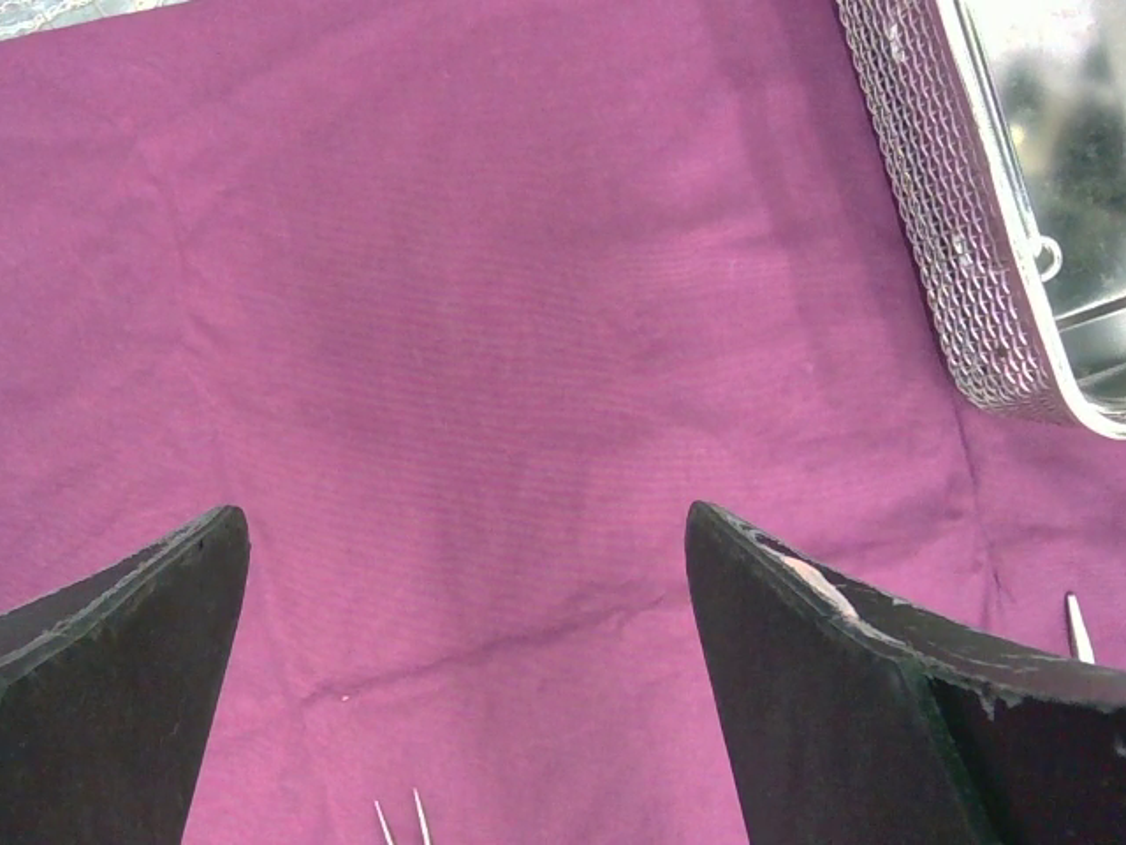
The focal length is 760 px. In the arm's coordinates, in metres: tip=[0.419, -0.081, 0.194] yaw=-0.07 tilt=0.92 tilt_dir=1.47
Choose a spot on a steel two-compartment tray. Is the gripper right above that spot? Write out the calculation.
Steel two-compartment tray: pixel (1033, 95)
Going straight down, the gripper lands at: (450, 483)
Offset right in the picture ≈ 0.259 m
Offset up in the picture ≈ 0.171 m
Picture right, in the arm's axes = (cos(yaw), sin(yaw)) = (cos(-0.07), sin(-0.07)) = (0.998, -0.070)
Picture up, in the arm's axes = (-sin(yaw), cos(yaw)) = (0.070, 0.998)
Move = offset right · picture right + offset up · picture up = 0.259 · (0.998, -0.070) + 0.171 · (0.070, 0.998) = (0.270, 0.153) m
Goal = tip + move = (0.419, -0.081) + (0.270, 0.153) = (0.689, 0.072) m
Distance to move = √(0.270² + 0.153²) = 0.310 m
Lined up (within 0.02 m)? 0.310 ≥ 0.02, so no
